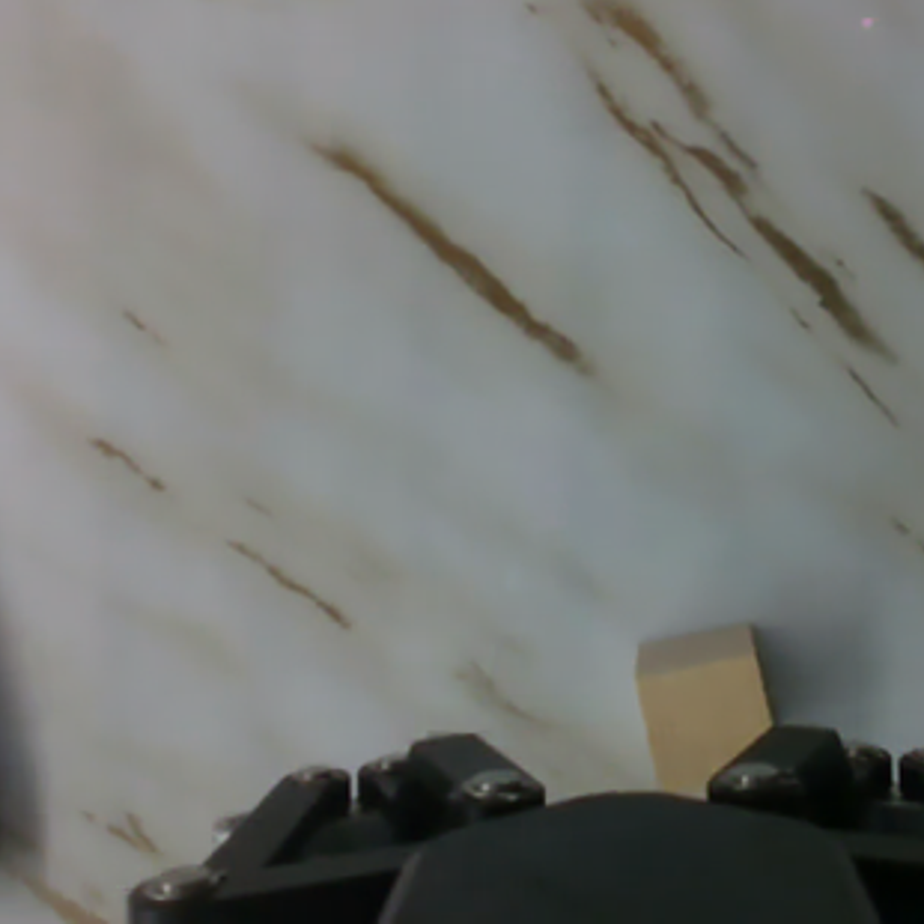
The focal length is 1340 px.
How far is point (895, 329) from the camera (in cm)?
34.1
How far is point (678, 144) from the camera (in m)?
0.339
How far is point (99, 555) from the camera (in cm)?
35.2
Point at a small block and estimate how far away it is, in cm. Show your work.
Pixel: (695, 669)
Edge pixels: (648, 723), (768, 698)
Apparent span = √((768 − 648)² + (723 − 698)²) = 123 px
Real span ≈ 2.9 cm
Distance from the camera = focal length × real span ÷ apparent span = 1340 × 2.9 ÷ 123 = 31.6 cm
